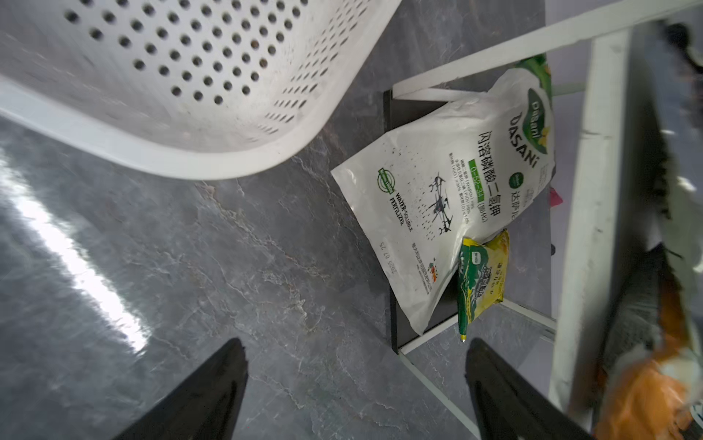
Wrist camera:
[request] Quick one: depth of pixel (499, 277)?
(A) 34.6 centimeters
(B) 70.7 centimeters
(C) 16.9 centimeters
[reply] (A)
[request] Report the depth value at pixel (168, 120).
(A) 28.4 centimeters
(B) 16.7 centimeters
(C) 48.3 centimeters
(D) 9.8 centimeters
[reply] (B)
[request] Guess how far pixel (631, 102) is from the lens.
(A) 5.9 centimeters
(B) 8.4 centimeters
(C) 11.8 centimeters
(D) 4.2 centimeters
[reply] (C)
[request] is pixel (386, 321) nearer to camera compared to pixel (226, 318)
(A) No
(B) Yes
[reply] (A)
